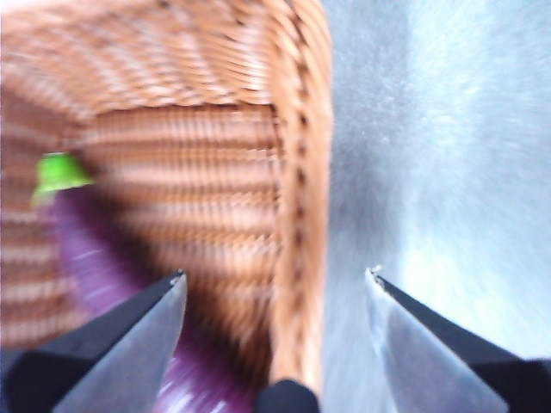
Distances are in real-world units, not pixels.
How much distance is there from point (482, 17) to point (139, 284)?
7.45 inches

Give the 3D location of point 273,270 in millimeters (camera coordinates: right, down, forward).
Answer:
(-4, 32, 188)

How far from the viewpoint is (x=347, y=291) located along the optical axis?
0.620 feet

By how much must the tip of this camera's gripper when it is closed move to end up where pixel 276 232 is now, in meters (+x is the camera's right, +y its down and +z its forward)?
(-0.003, -0.013, 0.054)

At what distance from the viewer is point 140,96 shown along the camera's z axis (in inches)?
7.99

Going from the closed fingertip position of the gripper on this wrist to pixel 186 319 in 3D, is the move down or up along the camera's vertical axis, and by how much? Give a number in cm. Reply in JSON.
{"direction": "down", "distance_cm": 2.8}

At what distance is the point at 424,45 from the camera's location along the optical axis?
17.7 centimetres

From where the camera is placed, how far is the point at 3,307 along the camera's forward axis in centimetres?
19.7

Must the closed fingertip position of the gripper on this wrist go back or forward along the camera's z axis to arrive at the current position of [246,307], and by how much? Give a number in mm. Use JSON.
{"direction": "forward", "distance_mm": 58}

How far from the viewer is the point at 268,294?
0.618 ft

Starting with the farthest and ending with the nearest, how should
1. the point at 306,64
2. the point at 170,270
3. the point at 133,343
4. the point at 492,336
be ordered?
the point at 170,270
the point at 492,336
the point at 306,64
the point at 133,343

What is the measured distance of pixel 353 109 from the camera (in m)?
0.188

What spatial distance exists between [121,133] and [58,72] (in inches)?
1.60

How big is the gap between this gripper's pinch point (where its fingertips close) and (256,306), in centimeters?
6.2

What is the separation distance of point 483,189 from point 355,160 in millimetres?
57

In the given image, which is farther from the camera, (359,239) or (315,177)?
(359,239)

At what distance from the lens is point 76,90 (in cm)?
20.1

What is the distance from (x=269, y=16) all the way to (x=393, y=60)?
7.2 cm

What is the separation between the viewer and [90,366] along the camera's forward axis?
0.074 metres

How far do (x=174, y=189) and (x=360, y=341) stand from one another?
0.121m

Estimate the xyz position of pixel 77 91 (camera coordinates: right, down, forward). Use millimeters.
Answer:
(-106, -59, 202)

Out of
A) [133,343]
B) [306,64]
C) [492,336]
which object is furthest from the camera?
[492,336]

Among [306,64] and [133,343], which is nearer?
[133,343]

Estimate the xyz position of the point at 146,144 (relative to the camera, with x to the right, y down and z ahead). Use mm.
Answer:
(-73, -33, 209)

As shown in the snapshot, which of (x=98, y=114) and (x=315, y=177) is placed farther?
(x=98, y=114)

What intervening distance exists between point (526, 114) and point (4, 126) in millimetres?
242

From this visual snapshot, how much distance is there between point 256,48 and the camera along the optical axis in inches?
6.11
